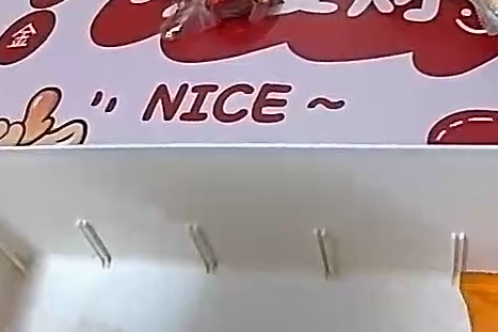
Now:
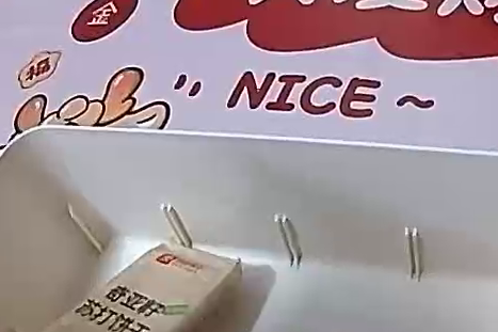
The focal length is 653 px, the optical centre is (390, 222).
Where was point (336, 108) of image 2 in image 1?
[248, 115]
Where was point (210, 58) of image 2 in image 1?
[125, 73]
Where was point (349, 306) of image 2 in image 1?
[266, 309]
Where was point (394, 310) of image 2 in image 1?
[310, 311]
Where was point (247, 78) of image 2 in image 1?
[161, 90]
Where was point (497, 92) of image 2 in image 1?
[407, 88]
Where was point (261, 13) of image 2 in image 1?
[174, 25]
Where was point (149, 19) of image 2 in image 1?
[67, 38]
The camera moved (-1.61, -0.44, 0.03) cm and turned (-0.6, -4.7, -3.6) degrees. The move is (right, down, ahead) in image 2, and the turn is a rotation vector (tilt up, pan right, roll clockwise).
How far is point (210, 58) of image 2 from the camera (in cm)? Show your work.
Same point in image 1: (125, 73)
Lens distortion: too large to triangulate
Estimated depth ~ 40.8 cm
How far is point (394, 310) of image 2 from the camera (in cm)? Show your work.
Same point in image 1: (310, 311)
Lens distortion: small
Corrected for the turn = (310, 311) rotated by (0.6, 4.7, 3.6) degrees = (359, 300)
Disparity in x = 359 - 394 = -35 px
Pixels from centre = 359 - 390 = -31 px
Depth = (focal length * move right - pixels from centre * move ahead) / disparity = (653 * (-1.61) - (-31) * 0.03) / (-35) = (-1051.33 - (-0.93)) / (-35) = -1050.4 / (-35) = 30.0 cm
